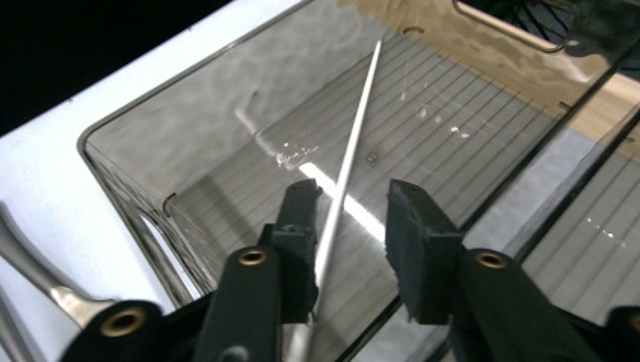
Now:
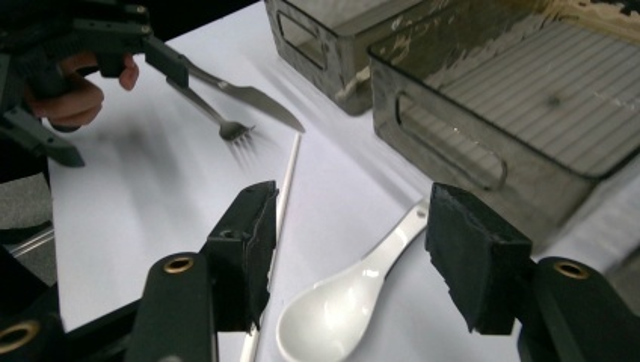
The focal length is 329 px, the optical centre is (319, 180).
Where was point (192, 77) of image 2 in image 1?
[10, 261]
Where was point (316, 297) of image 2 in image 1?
out of view
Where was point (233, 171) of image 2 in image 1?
out of view
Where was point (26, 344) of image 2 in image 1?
on the gripper
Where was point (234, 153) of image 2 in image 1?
out of view
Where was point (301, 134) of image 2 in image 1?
out of view
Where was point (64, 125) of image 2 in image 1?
out of view
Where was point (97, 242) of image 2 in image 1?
out of view
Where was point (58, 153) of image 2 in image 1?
moved
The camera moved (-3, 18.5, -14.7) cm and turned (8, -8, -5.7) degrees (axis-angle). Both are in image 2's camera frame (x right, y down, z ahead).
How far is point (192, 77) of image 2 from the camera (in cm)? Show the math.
In image 1: (10, 261)
Lens distortion: small
With the camera's turn undone = (10, 261) rotated by (-8, 8, 5.7) degrees = (70, 272)
Parallax in y = 272 − 77 = 195 px
Pixels from centre = 272 − 180 = 92 px
Depth = (focal length × move down − pixels from centre × move ahead) ÷ parallax = (329 × 18.5 − 92 × (-14.7)) ÷ 195 = (6086.5 − (-1352.4)) ÷ 195 = 7438.9 ÷ 195 = 38.1 cm
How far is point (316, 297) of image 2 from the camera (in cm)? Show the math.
In image 1: out of view, so can't triangulate
Depth by eye ≈ 19.4 cm
